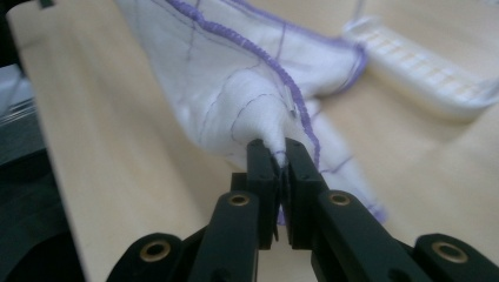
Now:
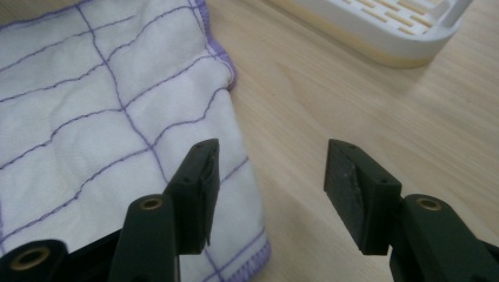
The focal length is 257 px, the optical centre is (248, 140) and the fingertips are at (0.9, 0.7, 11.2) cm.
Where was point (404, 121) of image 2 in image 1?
[447, 162]
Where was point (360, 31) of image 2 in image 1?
[420, 93]
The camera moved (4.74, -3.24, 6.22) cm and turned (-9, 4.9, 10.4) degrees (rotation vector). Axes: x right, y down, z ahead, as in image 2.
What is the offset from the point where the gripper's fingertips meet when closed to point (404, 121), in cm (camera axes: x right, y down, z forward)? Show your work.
Match in image 1: (447, 162)
Lens distortion: small
Corrected for the turn = (447, 162) rotated by (9, -4.9, -10.4) degrees = (413, 89)
Disparity in y = 89 − 121 = -32 px
Pixels from centre = 89 − 140 = -51 px
Depth = (focal length × move down − pixels from centre × move ahead) / disparity = (257 × (-3.24) − (-51) × 6.22) / (-32) = (-832.68 − (-317.22)) / (-32) = -515.46 / (-32) = 16.1 cm
Right of the camera = (x − centre x) × depth / focal length = (404 − 248) × 16.1 / 257 = 9.8 cm
Down from the camera = (y − centre y) × depth / focal length = (121 − 140) × 16.1 / 257 = -1.2 cm
Offset = (right, down, depth) − fingertips = (9.8, -1.2, 16.1) − (0.9, 0.7, 11.2) = (8.9, -1.9, 4.9) cm
If I closed now, would that point be between the fingertips? no
